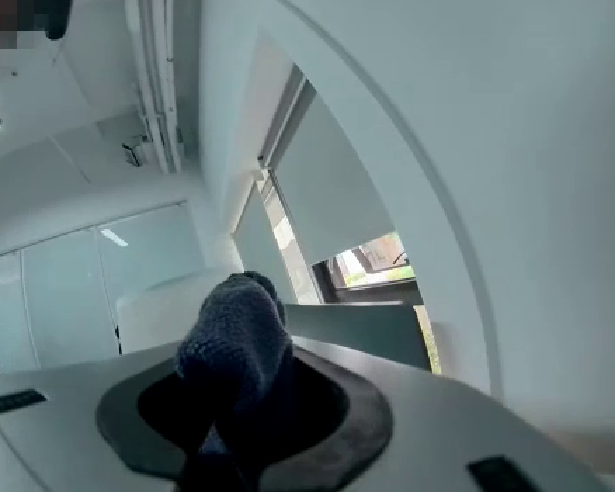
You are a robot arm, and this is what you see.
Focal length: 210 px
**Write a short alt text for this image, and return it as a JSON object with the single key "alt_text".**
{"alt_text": "Dark blue textured item at a black-rimmed opening in a grey surface, in a white room with window shades"}

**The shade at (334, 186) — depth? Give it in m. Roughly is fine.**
approx. 0.80 meters

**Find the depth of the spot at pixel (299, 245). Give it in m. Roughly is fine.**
approx. 1.21 meters

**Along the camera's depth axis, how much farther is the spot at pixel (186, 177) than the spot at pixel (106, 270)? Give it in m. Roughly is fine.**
approx. 0.72 meters

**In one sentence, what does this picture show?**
A tilted view of a pale room shows a dark blue, fuzzy-textured item at a dark-rimmed opening in a light grey surface, with partly covered windows and frosted panels behind it.

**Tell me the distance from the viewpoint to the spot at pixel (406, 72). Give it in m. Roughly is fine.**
approx. 0.27 meters

